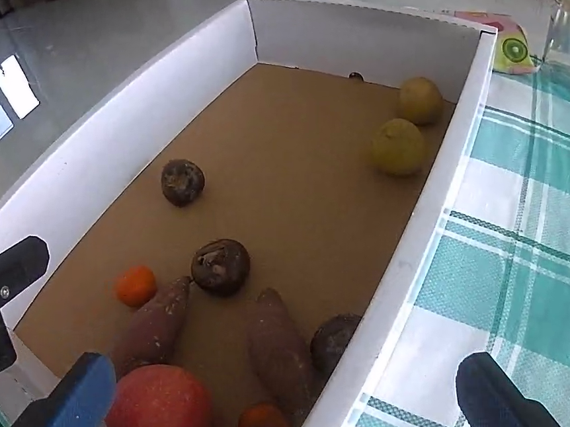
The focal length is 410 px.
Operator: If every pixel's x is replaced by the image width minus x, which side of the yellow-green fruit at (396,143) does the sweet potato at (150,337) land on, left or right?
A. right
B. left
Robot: A
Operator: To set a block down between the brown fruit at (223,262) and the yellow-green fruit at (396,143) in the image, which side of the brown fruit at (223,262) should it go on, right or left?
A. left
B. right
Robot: B
